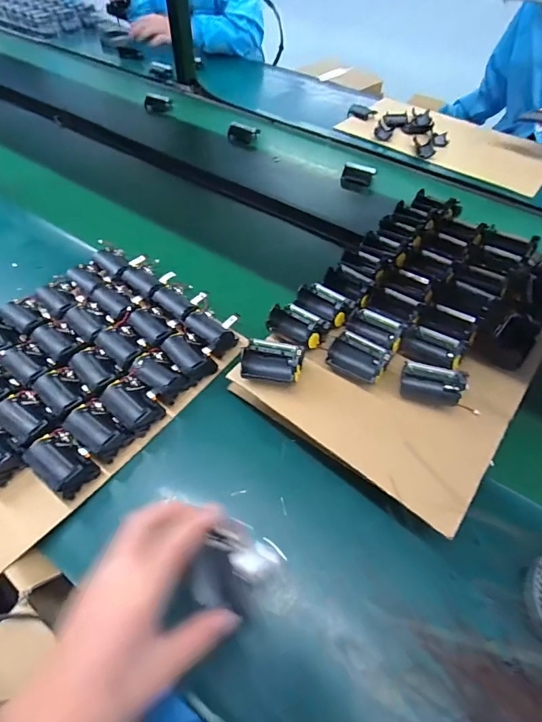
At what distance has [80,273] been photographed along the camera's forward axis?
60.5 cm

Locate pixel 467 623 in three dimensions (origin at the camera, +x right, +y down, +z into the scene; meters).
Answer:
(0.201, 0.269, 0.405)

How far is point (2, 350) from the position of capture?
517 millimetres

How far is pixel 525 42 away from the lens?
3.574 feet

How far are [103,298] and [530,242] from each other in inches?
25.28

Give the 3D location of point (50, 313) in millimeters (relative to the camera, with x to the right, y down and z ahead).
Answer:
(-327, -71, 587)

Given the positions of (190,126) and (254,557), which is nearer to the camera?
(254,557)

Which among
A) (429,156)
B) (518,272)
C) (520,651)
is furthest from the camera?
(429,156)

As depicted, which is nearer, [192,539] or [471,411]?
[192,539]

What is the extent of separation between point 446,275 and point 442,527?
1.178ft

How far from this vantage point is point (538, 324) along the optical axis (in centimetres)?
51.6

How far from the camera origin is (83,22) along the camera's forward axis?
4.822 feet

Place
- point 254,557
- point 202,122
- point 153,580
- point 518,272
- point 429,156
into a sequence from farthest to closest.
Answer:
point 202,122 > point 429,156 > point 518,272 > point 254,557 > point 153,580

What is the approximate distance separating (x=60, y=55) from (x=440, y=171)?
136.2 cm

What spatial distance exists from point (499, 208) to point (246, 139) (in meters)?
0.622

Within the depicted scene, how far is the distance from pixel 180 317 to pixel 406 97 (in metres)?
1.768

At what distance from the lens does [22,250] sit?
0.694 m

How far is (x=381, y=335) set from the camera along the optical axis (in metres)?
0.528

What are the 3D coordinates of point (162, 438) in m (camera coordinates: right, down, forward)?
(-0.138, 0.098, 0.501)

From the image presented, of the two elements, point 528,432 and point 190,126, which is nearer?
point 528,432

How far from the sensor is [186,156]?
44.23 inches

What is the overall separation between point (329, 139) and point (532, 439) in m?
0.828

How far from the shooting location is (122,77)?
125.3 centimetres
